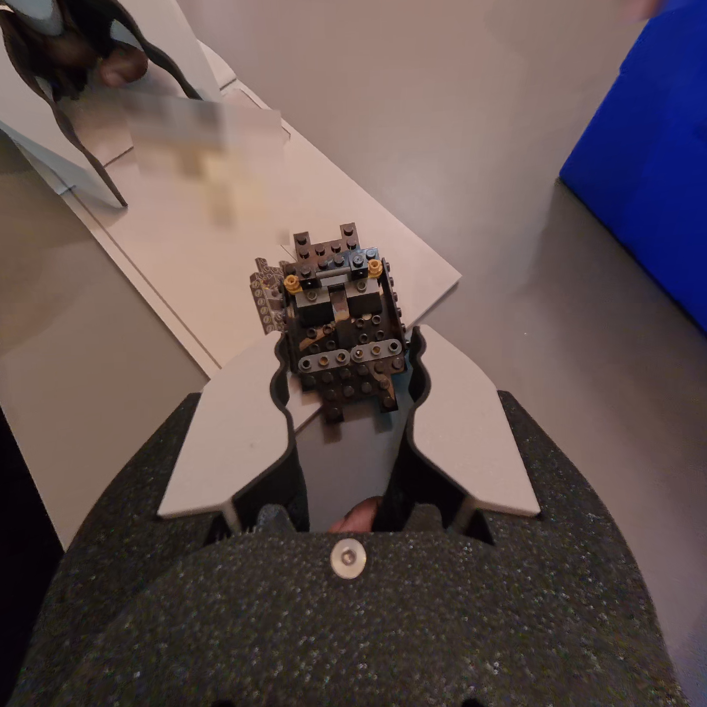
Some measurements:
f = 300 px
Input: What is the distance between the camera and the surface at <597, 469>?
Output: roughly 13 cm
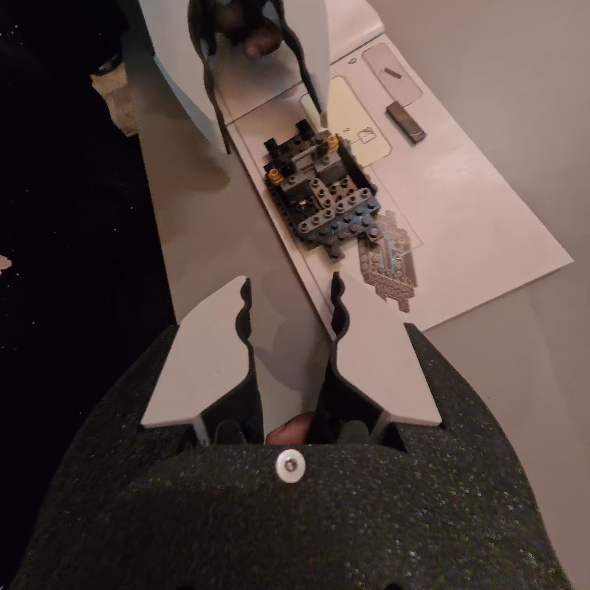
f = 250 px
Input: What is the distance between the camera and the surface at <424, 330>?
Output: roughly 14 cm
